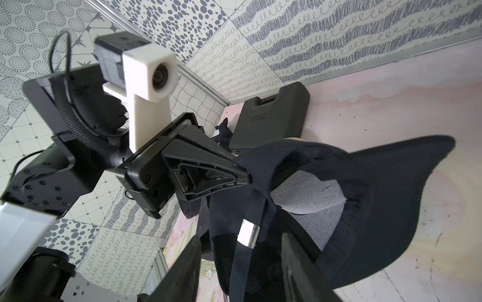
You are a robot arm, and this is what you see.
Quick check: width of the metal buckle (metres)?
0.017 m or so.

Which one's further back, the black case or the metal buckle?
The black case, by depth.

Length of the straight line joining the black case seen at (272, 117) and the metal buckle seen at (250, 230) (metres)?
Estimated: 0.350 m.

